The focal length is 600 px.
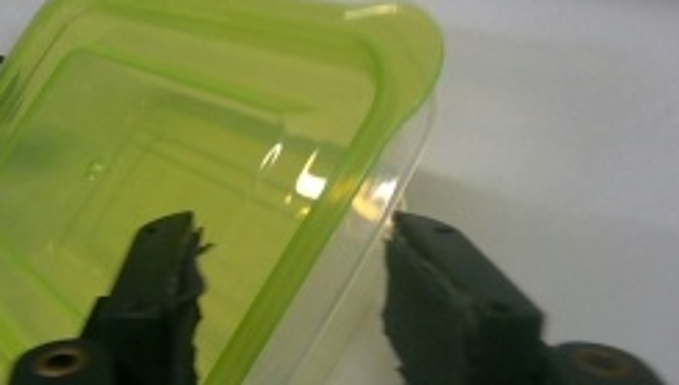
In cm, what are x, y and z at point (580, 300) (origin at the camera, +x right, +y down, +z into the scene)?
(5.1, 2.3, 13.7)

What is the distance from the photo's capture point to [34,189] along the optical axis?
21.8 centimetres

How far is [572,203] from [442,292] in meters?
0.076

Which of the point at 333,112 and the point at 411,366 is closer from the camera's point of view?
the point at 411,366

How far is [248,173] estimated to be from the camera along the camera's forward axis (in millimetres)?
181

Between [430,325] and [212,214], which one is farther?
[212,214]

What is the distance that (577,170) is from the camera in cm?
15.0

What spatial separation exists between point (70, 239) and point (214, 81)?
0.250 ft

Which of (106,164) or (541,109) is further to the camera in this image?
(106,164)

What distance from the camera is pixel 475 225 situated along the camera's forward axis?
0.154 metres

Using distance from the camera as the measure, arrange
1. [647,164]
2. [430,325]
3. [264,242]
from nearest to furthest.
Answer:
[430,325], [647,164], [264,242]

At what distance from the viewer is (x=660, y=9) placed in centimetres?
15.9

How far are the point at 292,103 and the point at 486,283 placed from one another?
0.113 metres

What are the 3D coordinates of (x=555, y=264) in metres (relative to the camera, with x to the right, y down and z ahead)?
(0.047, 0.016, 0.143)

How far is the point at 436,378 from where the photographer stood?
8.5 centimetres

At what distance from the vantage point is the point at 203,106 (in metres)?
0.195

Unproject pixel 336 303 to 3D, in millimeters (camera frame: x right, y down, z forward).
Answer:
(-1, 28, 153)

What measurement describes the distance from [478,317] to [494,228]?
0.080 meters

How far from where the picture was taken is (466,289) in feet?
0.263

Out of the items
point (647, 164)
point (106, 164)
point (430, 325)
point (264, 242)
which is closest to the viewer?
point (430, 325)

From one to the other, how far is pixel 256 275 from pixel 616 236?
0.087 metres

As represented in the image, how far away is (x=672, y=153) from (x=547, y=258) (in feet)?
0.112

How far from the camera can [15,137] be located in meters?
0.227
